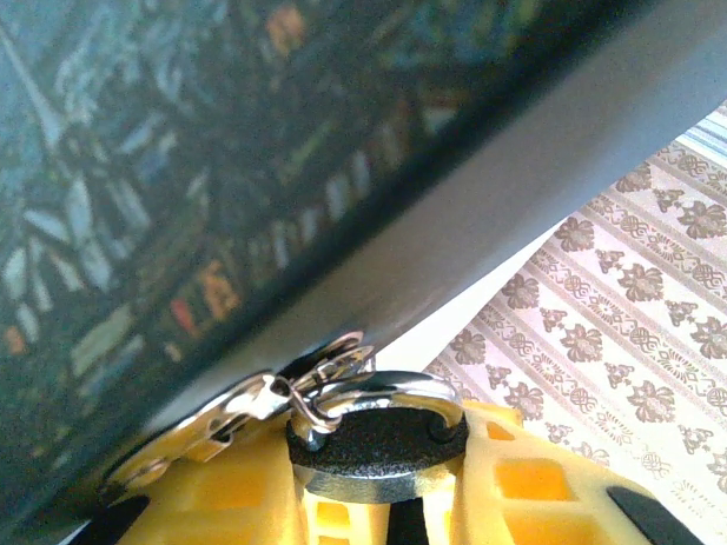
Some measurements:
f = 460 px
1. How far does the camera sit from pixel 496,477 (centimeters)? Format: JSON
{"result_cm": 6.8}
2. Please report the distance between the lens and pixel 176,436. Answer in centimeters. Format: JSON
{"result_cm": 5.8}
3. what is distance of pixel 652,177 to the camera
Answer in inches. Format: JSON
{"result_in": 31.4}
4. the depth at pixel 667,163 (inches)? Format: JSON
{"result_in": 31.1}
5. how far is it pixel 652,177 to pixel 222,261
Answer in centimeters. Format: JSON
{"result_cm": 92.9}
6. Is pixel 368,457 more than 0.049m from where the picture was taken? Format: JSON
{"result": true}
